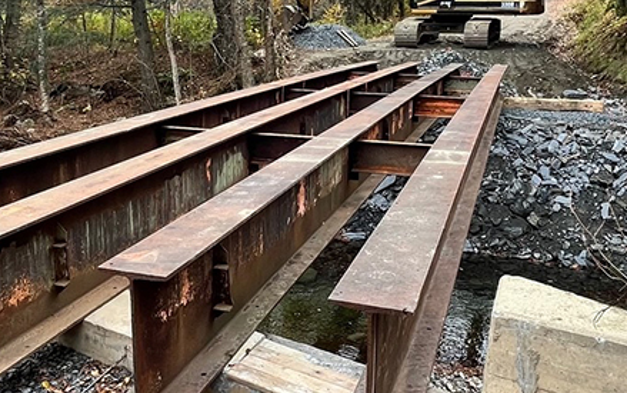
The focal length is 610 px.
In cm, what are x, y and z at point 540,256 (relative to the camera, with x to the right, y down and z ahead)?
(297, 78, 855)

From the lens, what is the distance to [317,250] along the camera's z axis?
3.92 m

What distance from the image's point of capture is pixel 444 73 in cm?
838

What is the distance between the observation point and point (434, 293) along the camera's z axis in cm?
323

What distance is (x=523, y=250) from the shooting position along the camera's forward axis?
865 cm

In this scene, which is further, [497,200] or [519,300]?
[497,200]

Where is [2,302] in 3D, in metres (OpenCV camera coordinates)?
(-1.51, 0.51, 2.85)

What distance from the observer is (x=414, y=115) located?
6.85 m

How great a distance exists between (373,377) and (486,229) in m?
7.05

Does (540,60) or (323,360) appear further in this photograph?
(540,60)

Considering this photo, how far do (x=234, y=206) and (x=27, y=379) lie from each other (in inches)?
58.3

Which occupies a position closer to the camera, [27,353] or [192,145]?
[27,353]

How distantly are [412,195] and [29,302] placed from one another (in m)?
2.05

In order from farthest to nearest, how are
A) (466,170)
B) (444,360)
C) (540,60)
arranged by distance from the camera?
(540,60) → (444,360) → (466,170)

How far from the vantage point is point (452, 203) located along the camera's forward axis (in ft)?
10.3

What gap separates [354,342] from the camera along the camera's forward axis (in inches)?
234

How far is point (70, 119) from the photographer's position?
13.9 meters

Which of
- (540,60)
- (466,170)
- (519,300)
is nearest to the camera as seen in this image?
(519,300)

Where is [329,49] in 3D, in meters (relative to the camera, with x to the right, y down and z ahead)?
(0.37, -3.84, 15.98)

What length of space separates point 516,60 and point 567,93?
2.18 metres

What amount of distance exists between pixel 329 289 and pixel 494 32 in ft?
32.6

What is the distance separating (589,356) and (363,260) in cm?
82

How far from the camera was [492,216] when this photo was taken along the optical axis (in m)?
9.04
